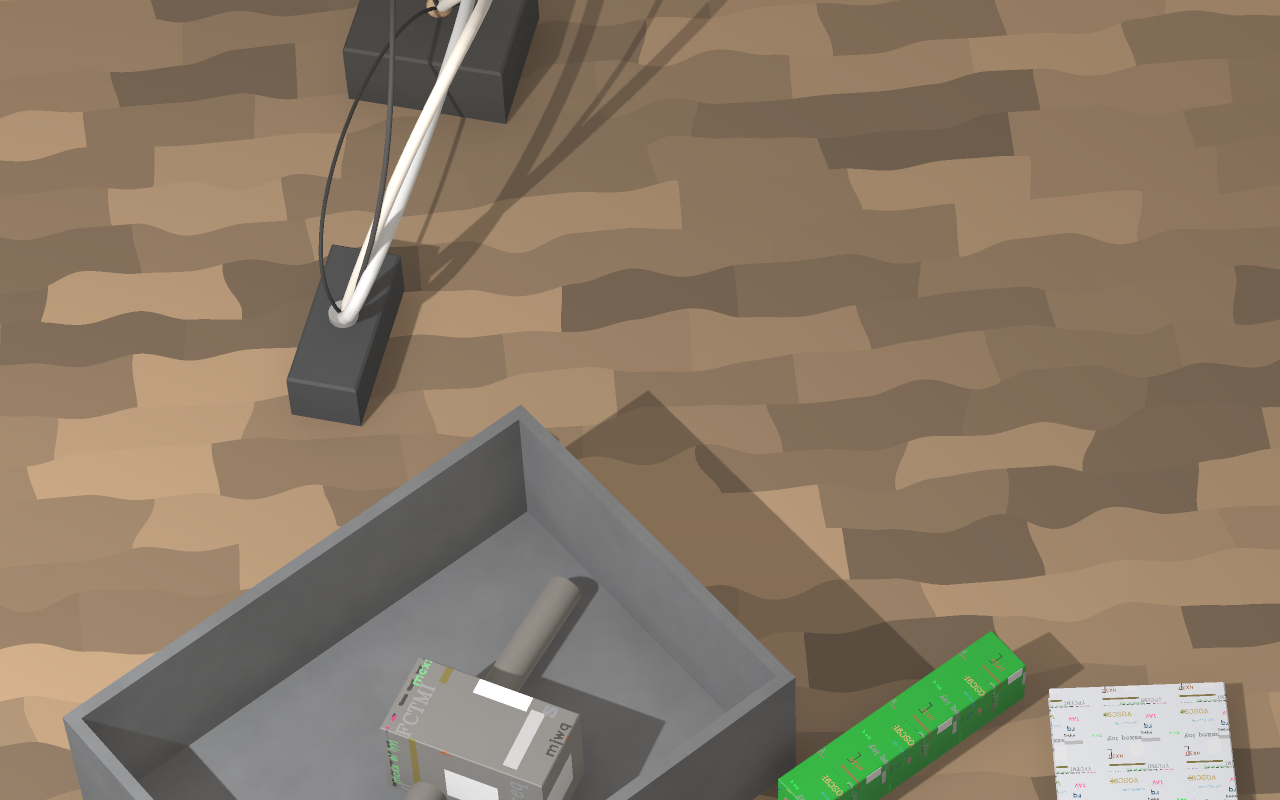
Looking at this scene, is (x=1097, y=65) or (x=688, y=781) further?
(x=1097, y=65)

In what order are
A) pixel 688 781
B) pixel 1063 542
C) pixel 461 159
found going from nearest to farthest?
pixel 688 781
pixel 1063 542
pixel 461 159

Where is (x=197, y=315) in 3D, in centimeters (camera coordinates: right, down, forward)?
(-33.4, -6.4, 352.9)

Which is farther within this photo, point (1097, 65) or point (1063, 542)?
point (1097, 65)

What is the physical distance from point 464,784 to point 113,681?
0.936 feet

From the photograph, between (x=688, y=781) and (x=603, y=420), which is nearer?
(x=688, y=781)

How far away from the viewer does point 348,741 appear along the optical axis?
3.306m

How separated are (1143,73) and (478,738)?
2.681ft

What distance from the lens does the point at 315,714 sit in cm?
331.9

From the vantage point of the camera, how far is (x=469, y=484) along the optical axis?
10.931ft

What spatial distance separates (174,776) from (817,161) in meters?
0.712

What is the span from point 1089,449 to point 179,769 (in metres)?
0.705

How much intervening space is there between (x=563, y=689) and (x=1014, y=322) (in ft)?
1.514

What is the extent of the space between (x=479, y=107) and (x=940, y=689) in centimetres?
64.5

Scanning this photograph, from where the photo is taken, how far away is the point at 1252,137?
3596 millimetres

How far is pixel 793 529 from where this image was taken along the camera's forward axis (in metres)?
3.401

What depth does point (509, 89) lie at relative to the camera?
361.5cm

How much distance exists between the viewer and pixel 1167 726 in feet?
10.760

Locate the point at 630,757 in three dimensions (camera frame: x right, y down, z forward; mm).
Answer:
(-7, 251, 3291)

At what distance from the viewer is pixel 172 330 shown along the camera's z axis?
352.2cm

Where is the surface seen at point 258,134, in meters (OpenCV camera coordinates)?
(-0.296, -0.206, 3.628)

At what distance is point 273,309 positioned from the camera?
353.0 centimetres

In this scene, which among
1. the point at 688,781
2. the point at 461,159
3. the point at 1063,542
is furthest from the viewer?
the point at 461,159
